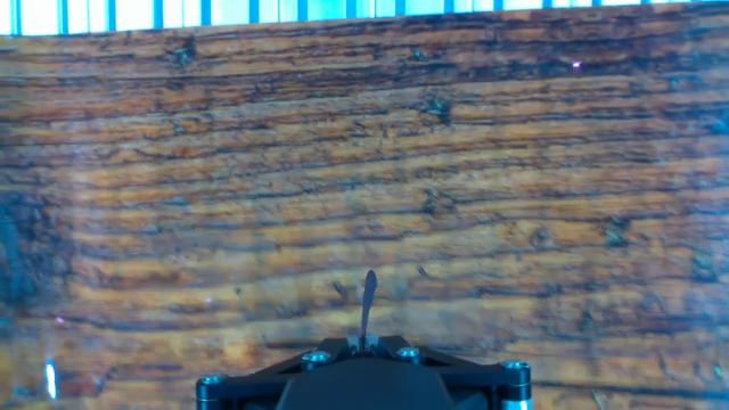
What's the camera depth reading for point 44,121? No need to be exact.
43 cm
How far does point 637,83 sit from point 262,123? No need to be exact.
31 cm
Measure how far point 440,150 and point 496,333 are from each other. No need to be exact.
16 cm
Distance, point 227,88 to point 44,121? No need to be exact.
15 cm
Distance from camera to point 262,123: does it exceed 60 cm? (Y/N)
N
